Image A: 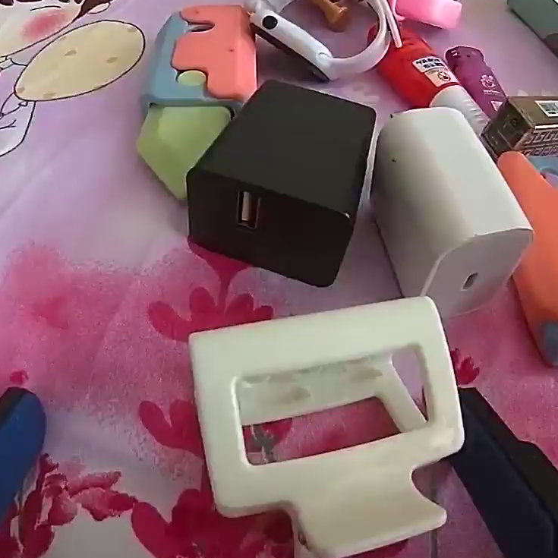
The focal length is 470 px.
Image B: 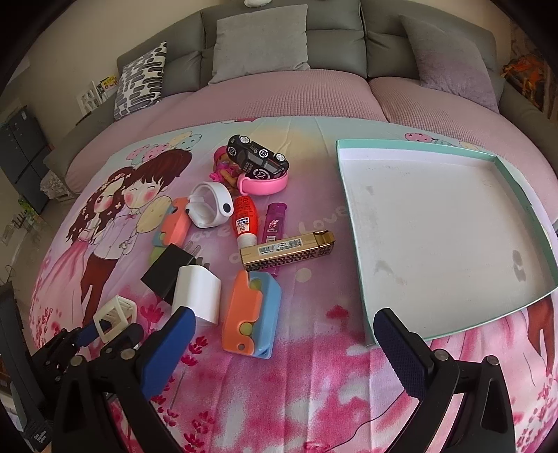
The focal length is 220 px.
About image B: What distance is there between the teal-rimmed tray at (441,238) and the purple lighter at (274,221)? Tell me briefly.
I'd say 17.5 cm.
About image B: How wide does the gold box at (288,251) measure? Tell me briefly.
The gold box at (288,251): about 2.2 cm.
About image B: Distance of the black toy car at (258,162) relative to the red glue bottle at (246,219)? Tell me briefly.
Roughly 6.2 cm in a straight line.
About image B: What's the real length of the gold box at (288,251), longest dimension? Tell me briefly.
That's around 8.0 cm.
